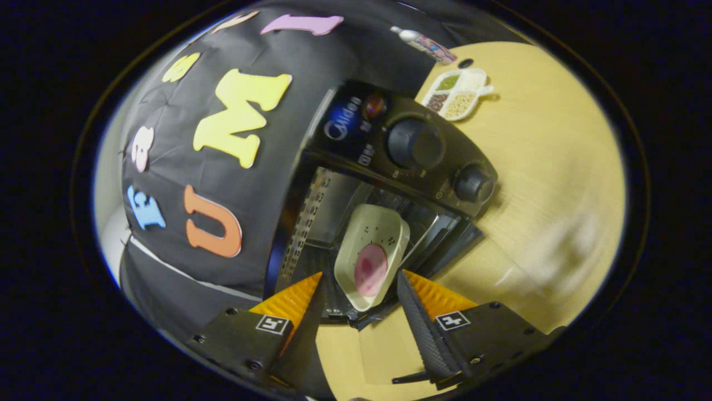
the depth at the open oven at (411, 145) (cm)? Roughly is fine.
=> about 9 cm
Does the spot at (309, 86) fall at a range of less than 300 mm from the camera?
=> no
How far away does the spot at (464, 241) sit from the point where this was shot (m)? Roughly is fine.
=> about 0.16 m
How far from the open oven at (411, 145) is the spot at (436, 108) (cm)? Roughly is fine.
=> about 29 cm
